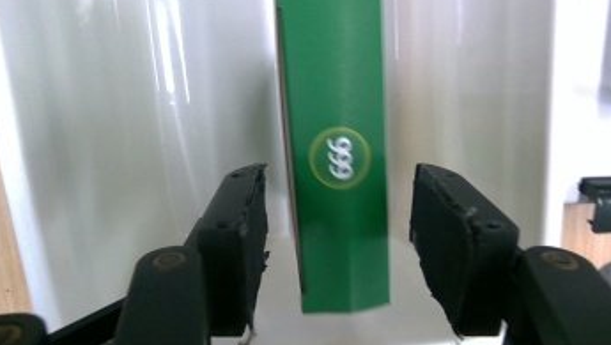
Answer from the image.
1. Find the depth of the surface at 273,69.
roughly 23.6 centimetres
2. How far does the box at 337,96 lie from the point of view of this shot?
roughly 10.0 centimetres
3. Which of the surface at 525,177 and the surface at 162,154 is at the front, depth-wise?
the surface at 525,177
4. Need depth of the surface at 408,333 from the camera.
roughly 14.1 centimetres
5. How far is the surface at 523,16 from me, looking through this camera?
roughly 13.3 centimetres
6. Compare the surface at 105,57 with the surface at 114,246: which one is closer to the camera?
the surface at 114,246
